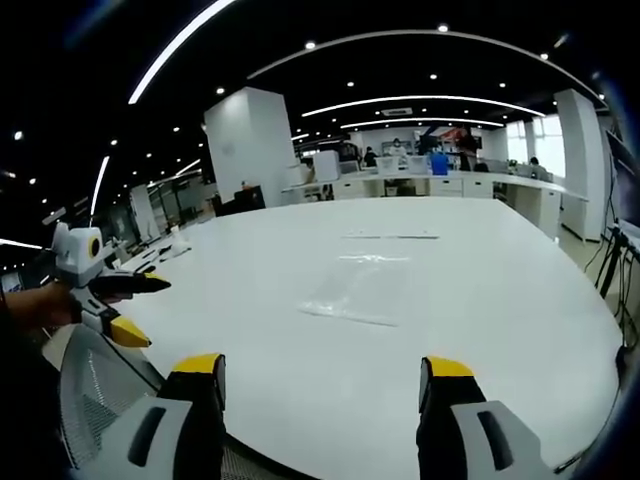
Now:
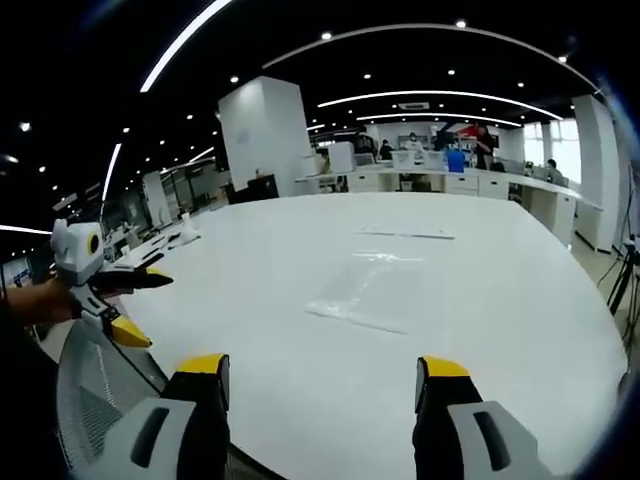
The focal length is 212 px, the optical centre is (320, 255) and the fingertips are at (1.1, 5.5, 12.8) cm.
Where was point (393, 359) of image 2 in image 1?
[389, 353]
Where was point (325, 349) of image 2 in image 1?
[321, 345]
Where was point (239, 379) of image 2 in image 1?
[236, 380]
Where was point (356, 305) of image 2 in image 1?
[349, 304]
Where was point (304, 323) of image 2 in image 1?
[299, 323]
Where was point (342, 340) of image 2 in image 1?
[337, 336]
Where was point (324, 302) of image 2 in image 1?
[318, 302]
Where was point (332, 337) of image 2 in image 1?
[327, 334]
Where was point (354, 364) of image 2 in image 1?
[351, 358]
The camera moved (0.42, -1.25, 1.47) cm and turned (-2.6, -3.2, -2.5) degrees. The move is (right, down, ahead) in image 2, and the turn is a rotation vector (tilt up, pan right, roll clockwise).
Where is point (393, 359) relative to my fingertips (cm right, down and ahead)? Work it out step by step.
Match in image 1: (389, 353)
Lens distortion: too large to triangulate
Estimated depth ≈ 22.9 cm
Right of the camera ≈ 9.0 cm
Down from the camera ≈ 13.0 cm
From the fingertips = (right, down, depth) - fingertips = (9.0, 13.0, 22.9) - (1.1, 5.5, 12.8) = (7.9, 7.5, 10.1) cm
Is that point where the fingertips would close? no
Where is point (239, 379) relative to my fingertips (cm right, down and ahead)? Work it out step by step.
Match in image 1: (236, 380)
Lens distortion: too large to triangulate
Estimated depth ≈ 22.9 cm
Right of the camera ≈ -10.7 cm
Down from the camera ≈ 16.4 cm
From the fingertips = (right, down, depth) - fingertips = (-10.7, 16.4, 22.9) - (1.1, 5.5, 12.8) = (-11.8, 10.9, 10.1) cm
Is that point where the fingertips would close? no
